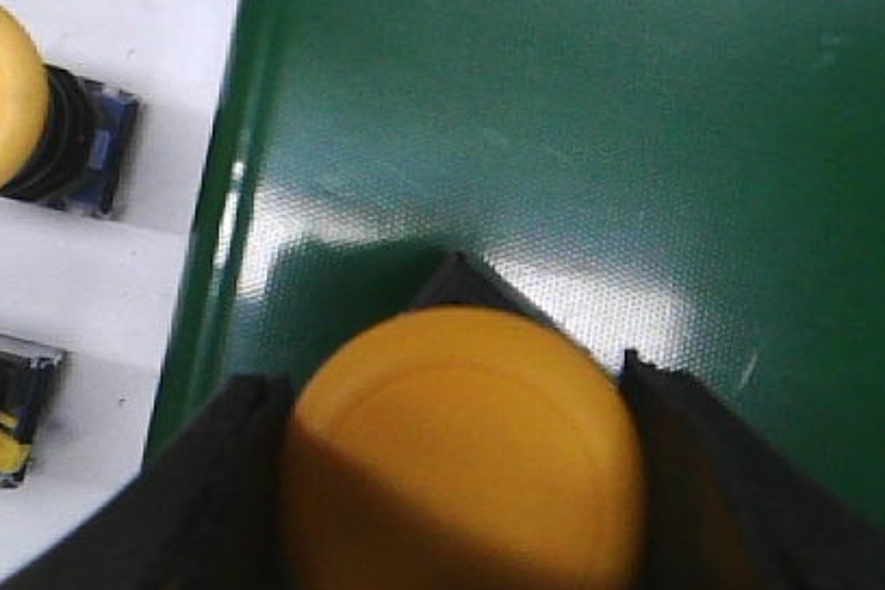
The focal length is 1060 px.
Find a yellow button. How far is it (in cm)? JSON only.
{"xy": [460, 467], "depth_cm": 10.9}
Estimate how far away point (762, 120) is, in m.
0.189
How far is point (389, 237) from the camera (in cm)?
18.6
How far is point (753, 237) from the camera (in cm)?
18.8
